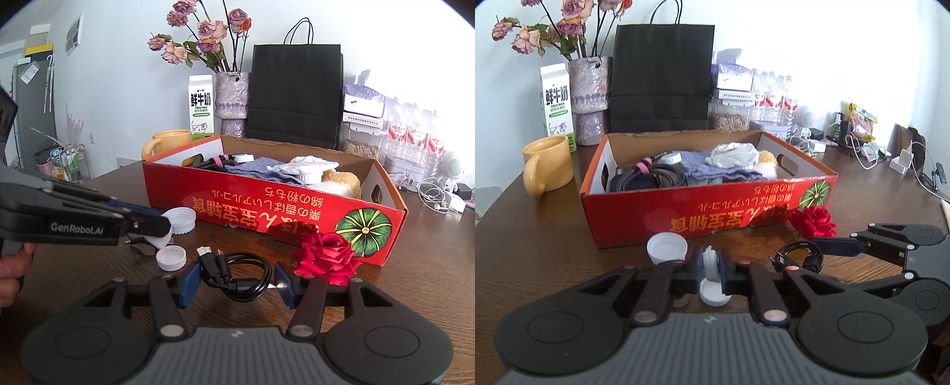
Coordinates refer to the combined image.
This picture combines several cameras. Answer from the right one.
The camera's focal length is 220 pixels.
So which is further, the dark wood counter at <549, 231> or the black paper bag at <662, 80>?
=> black paper bag
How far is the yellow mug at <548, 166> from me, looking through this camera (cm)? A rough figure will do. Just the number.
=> 29
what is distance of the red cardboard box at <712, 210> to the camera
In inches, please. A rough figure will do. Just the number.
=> 9
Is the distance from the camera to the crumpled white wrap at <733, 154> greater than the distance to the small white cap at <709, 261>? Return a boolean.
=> true
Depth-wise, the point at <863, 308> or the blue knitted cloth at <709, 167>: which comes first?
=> point at <863, 308>
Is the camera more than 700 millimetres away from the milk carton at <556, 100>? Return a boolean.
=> false
